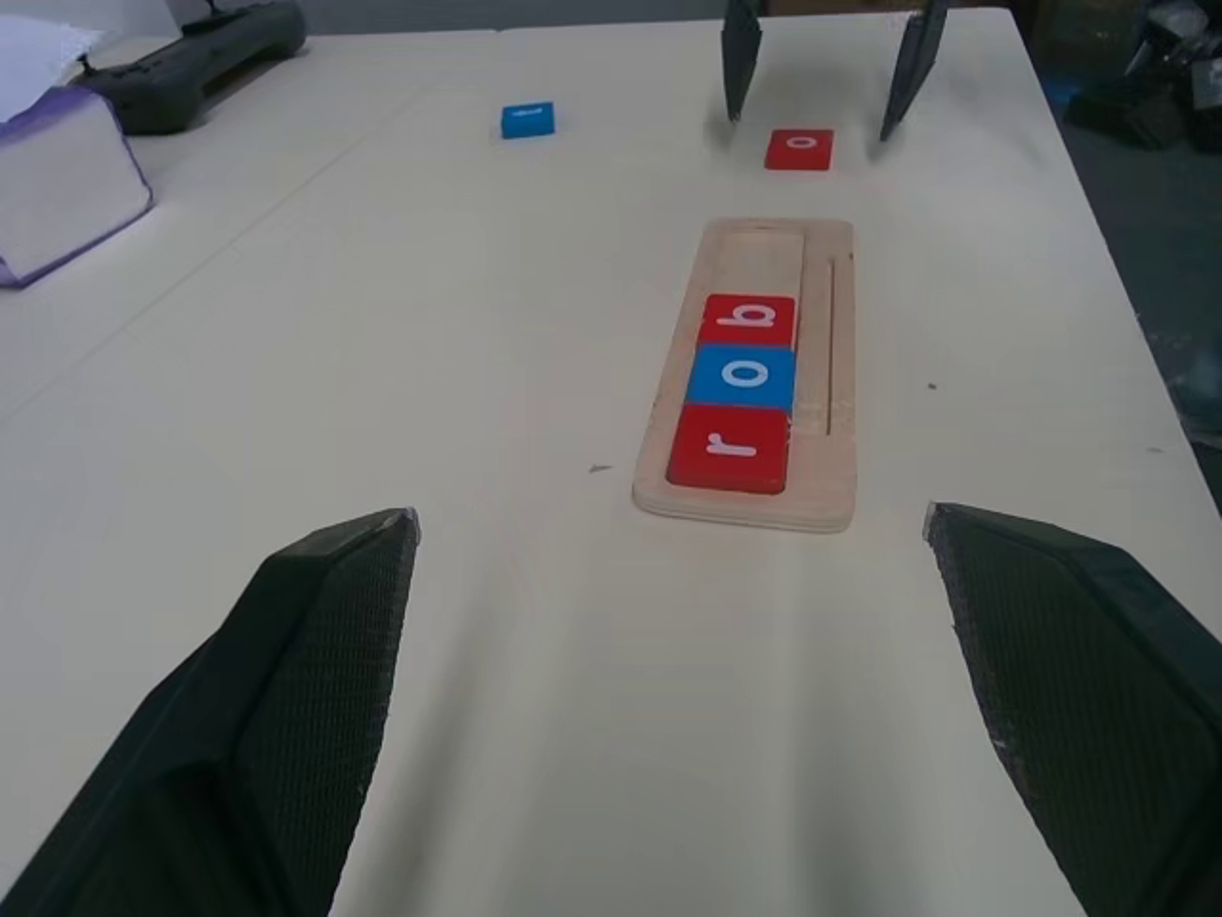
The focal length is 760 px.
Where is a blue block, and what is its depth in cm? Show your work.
Location: (749, 377)
Opposite edges: (691, 371), (792, 380)
Apparent size = √((792 - 691)² + (380 - 371)²) = 101 px
Actual size ≈ 3.6 cm
Distance = focal length × actual size / apparent size = 760 × 3.6 / 101 = 27.1 cm
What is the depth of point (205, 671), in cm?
6.4
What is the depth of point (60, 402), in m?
0.320
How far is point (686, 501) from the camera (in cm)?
24.3
